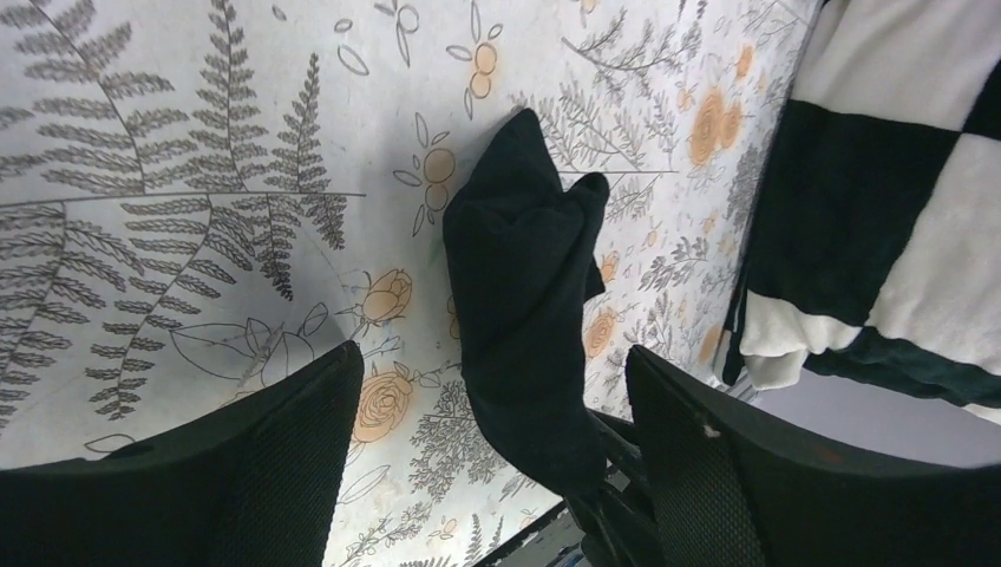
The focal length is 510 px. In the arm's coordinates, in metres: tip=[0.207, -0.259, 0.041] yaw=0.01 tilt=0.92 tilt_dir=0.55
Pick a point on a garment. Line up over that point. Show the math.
Garment: at (523, 227)
Going straight down, the gripper lands at: (495, 352)
Offset right in the image ≈ -0.001 m
Offset up in the image ≈ 0.041 m
Image right, in the arm's axes = (cos(yaw), sin(yaw)) = (cos(0.01), sin(0.01)) = (1.000, 0.010)
Image up, in the arm's axes = (-sin(yaw), cos(yaw)) = (-0.010, 1.000)
Move = offset right · image right + offset up · image up = -0.001 · (1.000, 0.010) + 0.041 · (-0.010, 1.000) = (-0.001, 0.041) m
New position = tip + move = (0.207, -0.259) + (-0.001, 0.041) = (0.206, -0.218) m
Distance to move = √((-0.001)² + 0.041²) = 0.041 m
Already lined up (within 0.02 m)? 0.041 ≥ 0.02, so no
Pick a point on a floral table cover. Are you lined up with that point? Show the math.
Floral table cover: at (244, 138)
Going straight down, the gripper lands at: (495, 352)
Offset right in the image ≈ -0.044 m
Offset up in the image ≈ 0.062 m
Image right, in the arm's axes = (cos(yaw), sin(yaw)) = (cos(0.01), sin(0.01)) = (1.000, 0.010)
Image up, in the arm's axes = (-sin(yaw), cos(yaw)) = (-0.010, 1.000)
Move = offset right · image right + offset up · image up = -0.044 · (1.000, 0.010) + 0.062 · (-0.010, 1.000) = (-0.045, 0.062) m
New position = tip + move = (0.207, -0.259) + (-0.045, 0.062) = (0.162, -0.197) m
Distance to move = √((-0.045)² + 0.062²) = 0.077 m
Lined up (within 0.02 m)? 0.077 ≥ 0.02, so no
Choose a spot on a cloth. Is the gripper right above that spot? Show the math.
Cloth: at (870, 301)
Going straight down, the gripper lands at: (495, 352)
Offset right in the image ≈ 0.350 m
Offset up in the image ≈ -0.094 m, after correcting for the viewing angle (in raw pixels, the point is above the landing spot)
Image right, in the arm's axes = (cos(yaw), sin(yaw)) = (cos(0.01), sin(0.01)) = (1.000, 0.010)
Image up, in the arm's axes = (-sin(yaw), cos(yaw)) = (-0.010, 1.000)
Move = offset right · image right + offset up · image up = 0.350 · (1.000, 0.010) + (-0.094) · (-0.010, 1.000) = (0.351, -0.090) m
New position = tip + move = (0.207, -0.259) + (0.351, -0.090) = (0.558, -0.349) m
Distance to move = √(0.351² + (-0.090)²) = 0.362 m
Lined up (within 0.02 m)? 0.362 ≥ 0.02, so no
